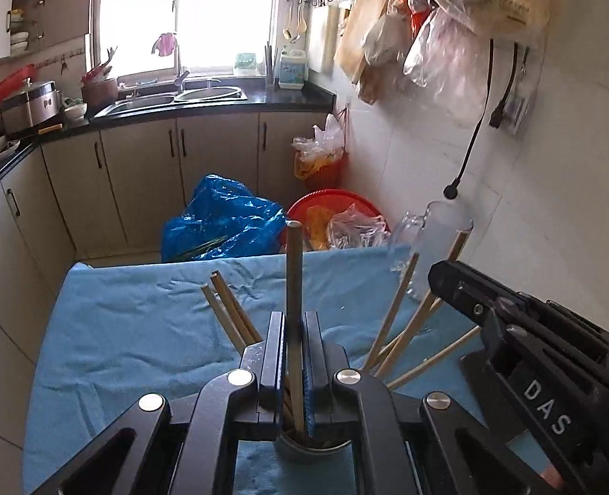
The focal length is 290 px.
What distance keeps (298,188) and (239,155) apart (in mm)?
356

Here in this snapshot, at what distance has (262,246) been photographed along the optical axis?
65.1 cm

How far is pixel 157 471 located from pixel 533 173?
608mm

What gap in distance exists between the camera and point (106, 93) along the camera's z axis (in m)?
1.12

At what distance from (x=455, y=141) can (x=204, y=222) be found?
69.0 cm

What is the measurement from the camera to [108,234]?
129.4 cm

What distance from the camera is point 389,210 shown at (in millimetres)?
912

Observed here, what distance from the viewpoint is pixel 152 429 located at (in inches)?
2.11

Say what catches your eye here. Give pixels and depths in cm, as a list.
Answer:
- blue cloth [132,327]: 34.8 cm

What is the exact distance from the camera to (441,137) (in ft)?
2.07

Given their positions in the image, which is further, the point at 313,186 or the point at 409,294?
the point at 313,186

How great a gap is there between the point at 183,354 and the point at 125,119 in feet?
3.69

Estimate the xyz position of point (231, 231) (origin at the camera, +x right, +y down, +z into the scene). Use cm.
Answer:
(-18.4, -3.9, 71.4)

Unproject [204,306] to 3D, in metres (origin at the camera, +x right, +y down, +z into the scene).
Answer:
(-0.145, 0.087, 0.400)

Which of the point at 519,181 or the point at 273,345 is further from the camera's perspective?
the point at 519,181

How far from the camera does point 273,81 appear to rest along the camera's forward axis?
1.48 metres

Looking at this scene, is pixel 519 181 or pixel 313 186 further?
pixel 313 186

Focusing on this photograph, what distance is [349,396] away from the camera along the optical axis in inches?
2.89
